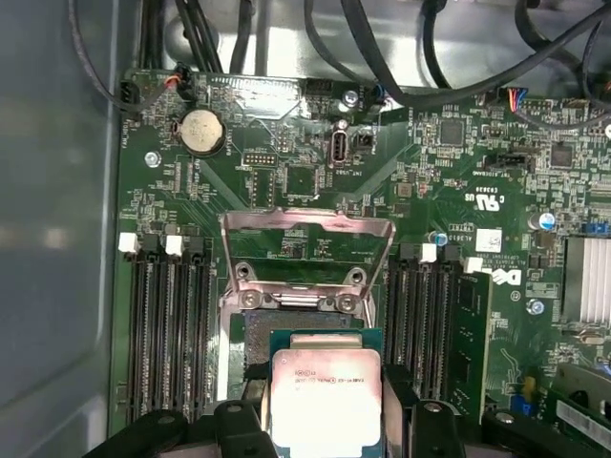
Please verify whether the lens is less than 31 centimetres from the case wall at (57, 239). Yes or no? Yes
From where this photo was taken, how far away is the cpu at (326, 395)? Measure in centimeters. 14.1
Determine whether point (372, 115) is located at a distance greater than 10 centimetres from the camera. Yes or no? Yes
